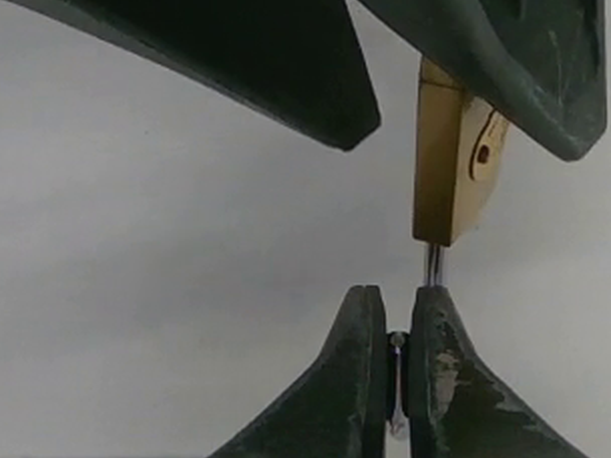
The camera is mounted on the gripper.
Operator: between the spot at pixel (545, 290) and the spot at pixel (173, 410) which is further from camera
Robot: the spot at pixel (173, 410)
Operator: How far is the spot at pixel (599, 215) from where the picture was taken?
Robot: 19.8 cm
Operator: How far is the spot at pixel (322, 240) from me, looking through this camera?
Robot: 22.6 cm
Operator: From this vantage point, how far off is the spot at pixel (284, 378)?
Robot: 23.2 cm
